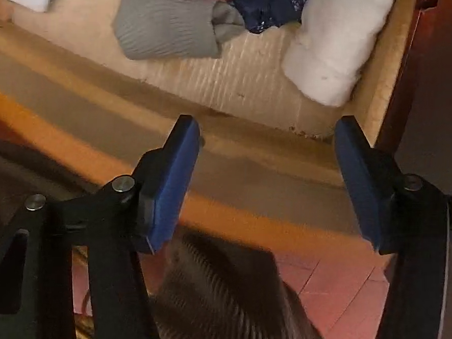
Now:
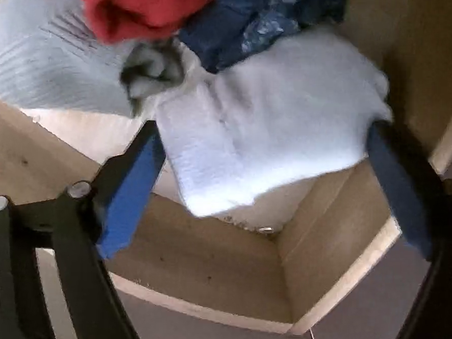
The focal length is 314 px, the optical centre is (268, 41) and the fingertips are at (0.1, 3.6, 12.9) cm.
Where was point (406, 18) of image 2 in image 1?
out of view
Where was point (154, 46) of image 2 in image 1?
[226, 1]
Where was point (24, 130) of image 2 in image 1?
[133, 86]
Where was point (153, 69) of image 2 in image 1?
[228, 17]
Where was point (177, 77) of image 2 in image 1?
[243, 25]
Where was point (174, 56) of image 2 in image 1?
[237, 11]
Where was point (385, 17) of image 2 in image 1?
out of view
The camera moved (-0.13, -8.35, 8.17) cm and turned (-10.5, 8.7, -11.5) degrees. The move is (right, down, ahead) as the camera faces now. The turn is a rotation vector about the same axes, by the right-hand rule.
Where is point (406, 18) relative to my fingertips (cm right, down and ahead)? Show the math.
Match in image 1: out of view, so can't triangulate
Depth ≈ 16.3 cm
Right of the camera ≈ 7.7 cm
Down from the camera ≈ -1.3 cm
From the fingertips = (right, down, depth) - fingertips = (7.7, -1.3, 16.3) - (0.1, 3.6, 12.9) = (7.6, -4.9, 3.4) cm
Would closing now pinch that exact spot? no
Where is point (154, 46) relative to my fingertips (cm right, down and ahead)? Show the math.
Match in image 1: (226, 1)
Lens distortion: small
Corrected for the turn = (226, 1) rotated by (10.5, -8.7, 11.5) degrees = (189, -75)
Disparity in y = -75 - 46 = -121 px
Pixels from centre = -75 - 41 = -116 px
Depth = (focal length × move down - pixels from centre × move ahead) / disparity = (314 × (-8.35) - (-116) × 8.17) / (-121) = (-2621.9 - (-947.72)) / (-121) = -1674.18 / (-121) = 13.8 cm
Right of the camera ≈ -5.2 cm
Down from the camera ≈ 0.2 cm
From the fingertips = (right, down, depth) - fingertips = (-5.2, 0.2, 13.8) - (0.1, 3.6, 12.9) = (-5.3, -3.4, 0.9) cm
Would closing now pinch that exact spot? no
